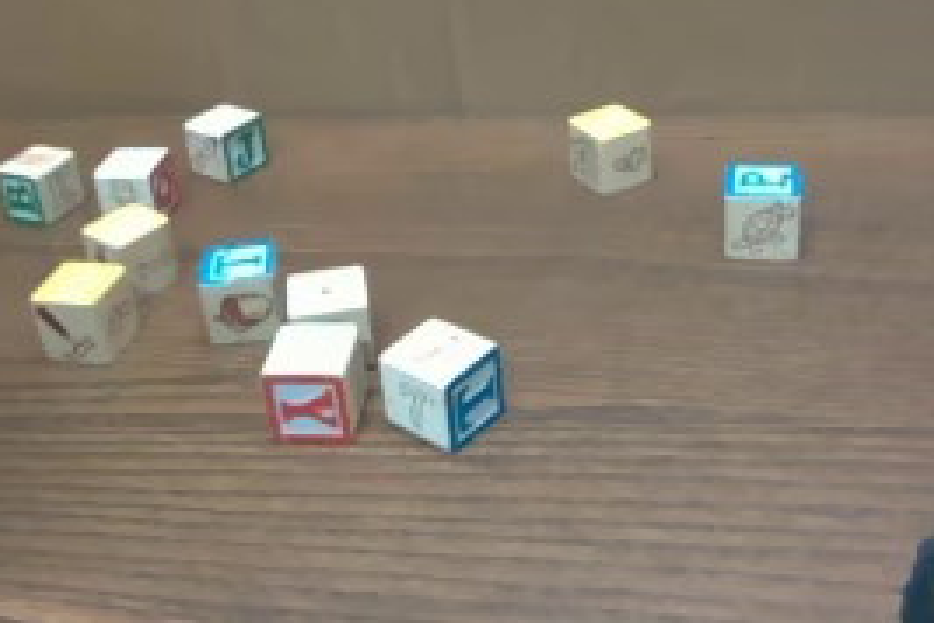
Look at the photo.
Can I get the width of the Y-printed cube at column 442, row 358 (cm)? 4.1
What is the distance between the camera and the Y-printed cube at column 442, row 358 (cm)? 38.7
